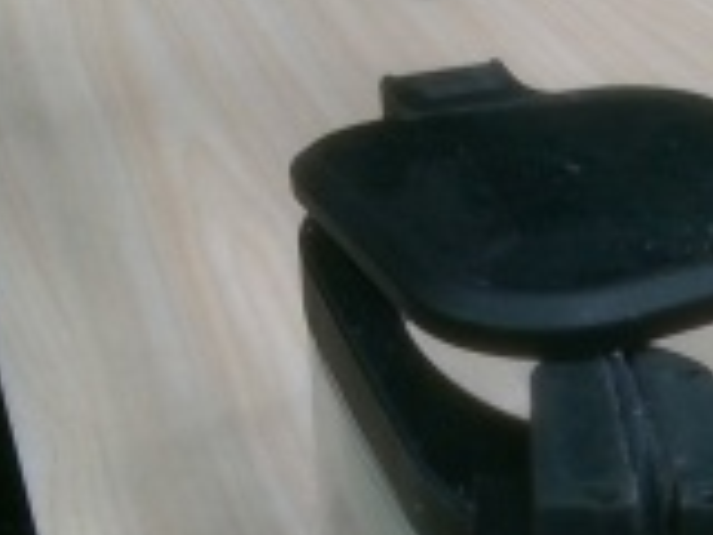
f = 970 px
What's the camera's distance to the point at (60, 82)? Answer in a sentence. Relative to the camera, the point at (60, 82) sits at a depth of 34.2cm.
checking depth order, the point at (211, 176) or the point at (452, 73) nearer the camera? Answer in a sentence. The point at (211, 176) and the point at (452, 73) differ in depth, and the closer of them is the point at (452, 73).
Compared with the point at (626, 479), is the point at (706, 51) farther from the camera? yes
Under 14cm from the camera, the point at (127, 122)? no
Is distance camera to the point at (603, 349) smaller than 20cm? yes
